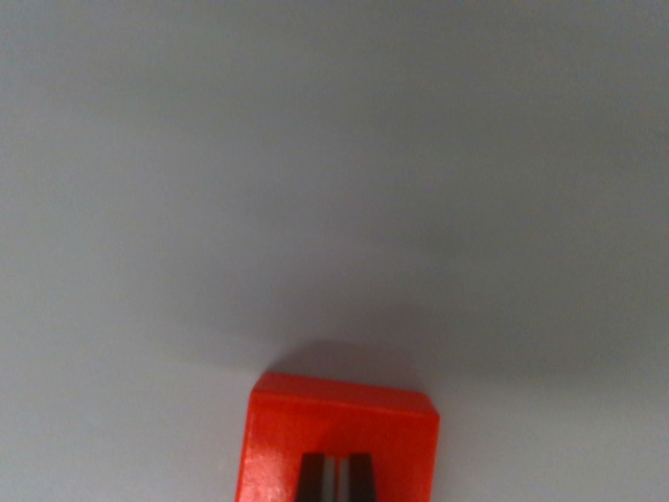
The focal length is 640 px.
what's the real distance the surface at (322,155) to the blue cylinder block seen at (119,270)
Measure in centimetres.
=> can't see any blue cylinder block
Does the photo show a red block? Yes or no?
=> yes
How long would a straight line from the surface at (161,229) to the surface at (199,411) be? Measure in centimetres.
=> 4.8 cm
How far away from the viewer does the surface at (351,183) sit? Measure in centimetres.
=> 16.3 cm
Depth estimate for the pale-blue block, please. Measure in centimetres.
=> no pale-blue block in this image
